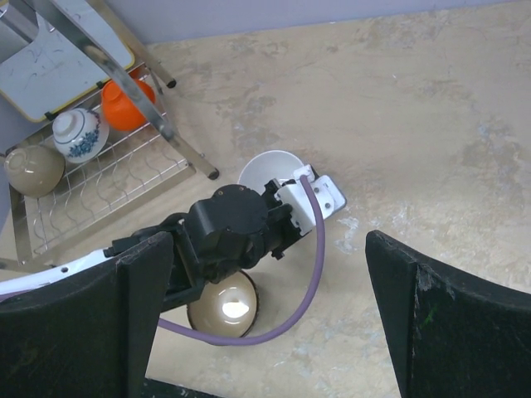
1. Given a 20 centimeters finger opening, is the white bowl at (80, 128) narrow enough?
yes
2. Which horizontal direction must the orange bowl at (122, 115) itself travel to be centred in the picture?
right
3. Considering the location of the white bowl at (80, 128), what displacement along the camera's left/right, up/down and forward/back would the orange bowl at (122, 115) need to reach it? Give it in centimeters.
8.4 centimeters to the left, then 2.4 centimeters down, then 0.4 centimeters forward
